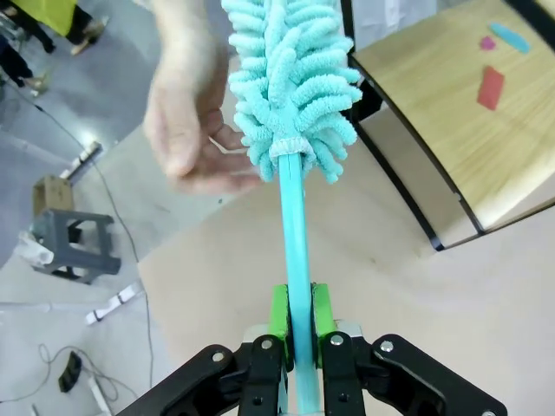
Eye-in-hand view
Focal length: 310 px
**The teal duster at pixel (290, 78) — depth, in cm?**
12.4

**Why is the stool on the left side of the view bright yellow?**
It isn't yellow; the stool is grey.

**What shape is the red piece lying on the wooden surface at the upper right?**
It is a flat, roughly rectangular piece.

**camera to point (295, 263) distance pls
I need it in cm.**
12.9

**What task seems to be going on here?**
Passing a duster between gripper and hand

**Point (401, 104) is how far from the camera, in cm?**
25.1

